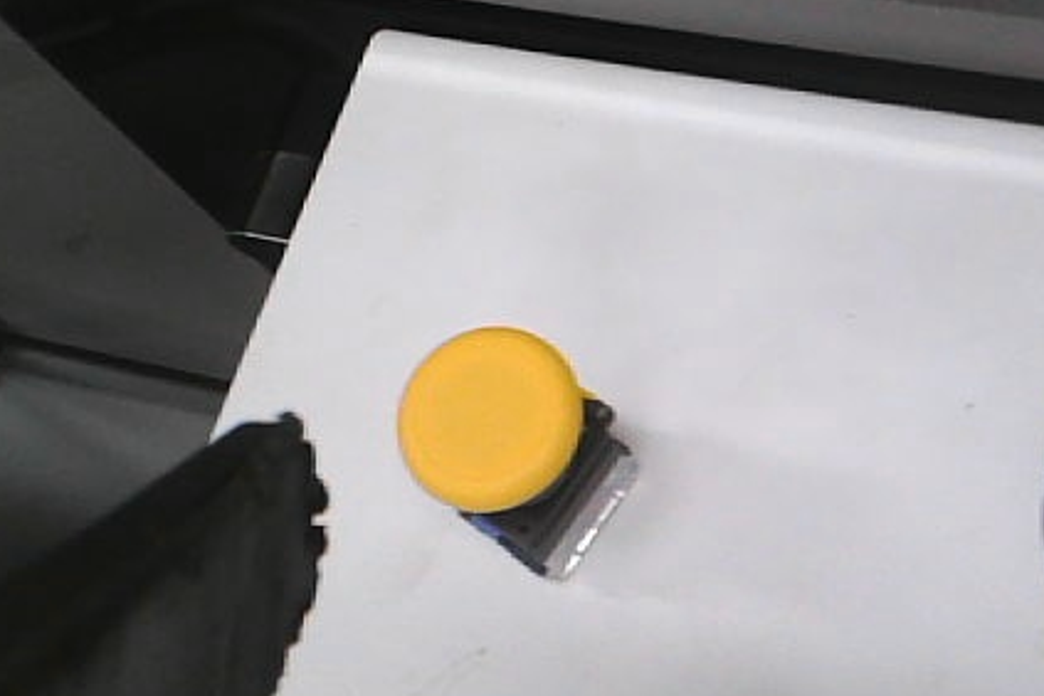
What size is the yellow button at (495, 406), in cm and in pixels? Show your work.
Actual size: about 3.7 cm
Edge pixels: (453, 505), (527, 333)
Apparent size = sqrt((527 - 453)^2 + (505 - 333)^2) = 187 px
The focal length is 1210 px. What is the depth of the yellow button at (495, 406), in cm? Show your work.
Depth = focal length * actual size / apparent size = 1210 * 3.7 / 187 = 23.9 cm
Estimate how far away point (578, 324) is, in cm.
33.2
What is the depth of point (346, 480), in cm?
31.9
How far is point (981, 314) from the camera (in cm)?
32.0
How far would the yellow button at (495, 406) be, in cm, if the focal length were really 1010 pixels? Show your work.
Depth = focal length * actual size / apparent size = 1010 * 3.7 / 187 = 20.0 cm
